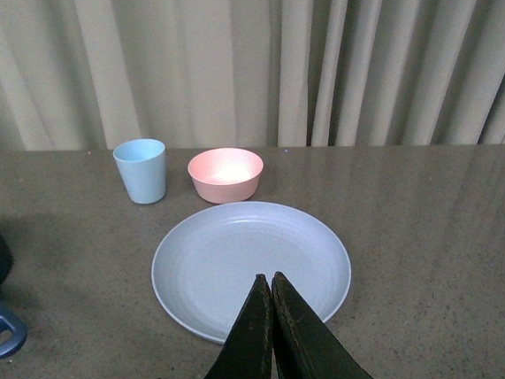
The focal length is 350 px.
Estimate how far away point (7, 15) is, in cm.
57.2
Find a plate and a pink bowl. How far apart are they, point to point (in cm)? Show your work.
Plate: at (208, 261), depth ≈ 42.7 cm
Pink bowl: at (225, 173), depth ≈ 60.2 cm
Offset across the image ≈ 12.3 cm
Depth offset = 60.2 − 42.7 = 17.5 cm
Total distance = √(offset across the image² + depth offset²) = √(12.3² + 17.5²) = 21.4 cm
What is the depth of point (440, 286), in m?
0.400
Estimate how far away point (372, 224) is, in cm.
49.8
